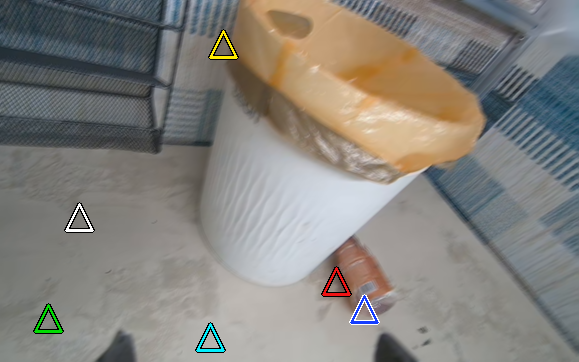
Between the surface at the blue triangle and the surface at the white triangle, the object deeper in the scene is the surface at the blue triangle.
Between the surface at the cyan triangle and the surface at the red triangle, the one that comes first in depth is the surface at the cyan triangle.
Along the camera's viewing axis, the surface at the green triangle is 0.28 m out.
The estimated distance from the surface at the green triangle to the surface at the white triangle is 0.12 m.
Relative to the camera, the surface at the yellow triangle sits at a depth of 0.48 m.
